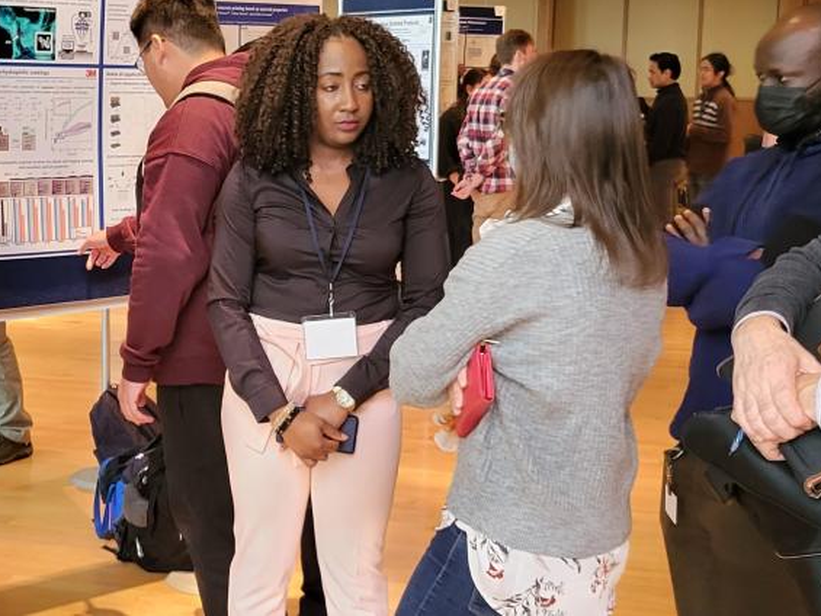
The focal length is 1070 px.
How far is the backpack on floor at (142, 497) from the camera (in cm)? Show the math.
Edge pixels: (122, 454), (152, 573)
Real size: about 36.1 cm
Size in pixels = sqrt((152 - 122)^2 + (573 - 454)^2) = 123 px
Depth = focal length * real size / size in pixels = 1070 * 36.1 / 123 = 314.0 cm
